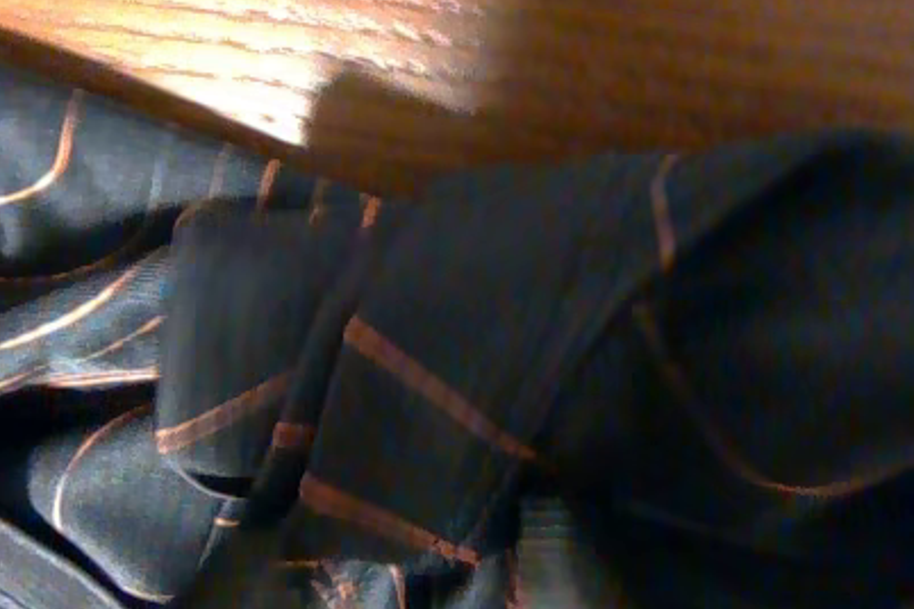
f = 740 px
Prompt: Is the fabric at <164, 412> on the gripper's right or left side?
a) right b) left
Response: b) left

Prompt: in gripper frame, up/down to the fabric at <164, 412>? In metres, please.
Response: 0.02 m up

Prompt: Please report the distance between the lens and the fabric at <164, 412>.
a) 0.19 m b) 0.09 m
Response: b) 0.09 m

